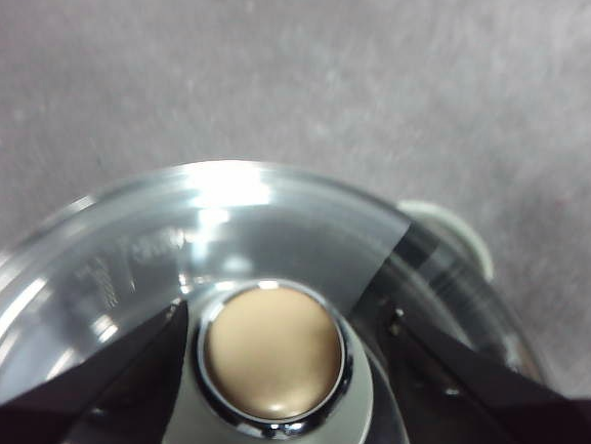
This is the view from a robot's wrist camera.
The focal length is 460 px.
- my fingertips and the knob @ (x=273, y=353): how far apart? Report lengths in centimeters.
- 1.1 cm
